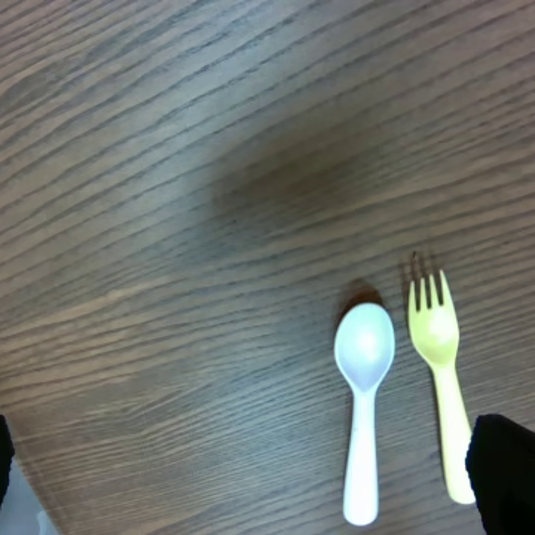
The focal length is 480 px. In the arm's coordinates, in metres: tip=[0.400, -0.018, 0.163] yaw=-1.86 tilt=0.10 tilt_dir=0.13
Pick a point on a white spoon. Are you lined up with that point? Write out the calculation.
White spoon: pixel (366, 329)
Spot straight below the gripper: (246, 224)
Error right in the image ≈ 0.065 m
Error up in the image ≈ -0.054 m
Image right, in the arm's axes = (cos(yaw), sin(yaw)) = (cos(-1.86), sin(-1.86)) = (-0.285, -0.958)
Image up, in the arm's axes = (-sin(yaw), cos(yaw)) = (0.958, -0.285)
Move = error right * image right + error up * image up = 0.065 * (-0.285, -0.958) + (-0.054) * (0.958, -0.285) = (-0.070, -0.047) m
Goal = tip + move = (0.400, -0.018) + (-0.070, -0.047) = (0.330, -0.065) m
Distance to move = sqrt((-0.070)^2 + (-0.047)^2) = 0.084 m
Lined up (within 0.02 m)? 0.084 >= 0.02, so no
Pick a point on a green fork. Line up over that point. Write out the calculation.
Green fork: pixel (433, 318)
Spot straight below the gripper: (246, 224)
Error right in the image ≈ 0.101 m
Error up in the image ≈ -0.048 m
Image right, in the arm's axes = (cos(yaw), sin(yaw)) = (cos(-1.86), sin(-1.86)) = (-0.285, -0.958)
Image up, in the arm's axes = (-sin(yaw), cos(yaw)) = (0.958, -0.285)
Move = error right * image right + error up * image up = 0.101 * (-0.285, -0.958) + (-0.048) * (0.958, -0.285) = (-0.075, -0.083) m
Goal = tip + move = (0.400, -0.018) + (-0.075, -0.083) = (0.325, -0.101) m
Distance to move = sqrt((-0.075)^2 + (-0.083)^2) = 0.112 m
Already lined up (within 0.02 m)? 0.112 >= 0.02, so no
